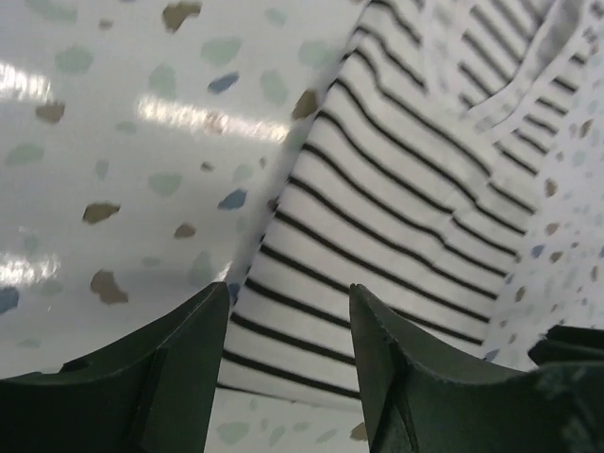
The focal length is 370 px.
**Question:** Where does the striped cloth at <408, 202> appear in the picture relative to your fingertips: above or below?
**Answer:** above

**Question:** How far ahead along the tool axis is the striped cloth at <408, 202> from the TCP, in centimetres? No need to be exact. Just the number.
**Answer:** 10

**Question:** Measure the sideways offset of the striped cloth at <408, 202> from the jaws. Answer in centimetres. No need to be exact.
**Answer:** 8 right

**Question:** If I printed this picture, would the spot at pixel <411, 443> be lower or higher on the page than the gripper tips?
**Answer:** lower

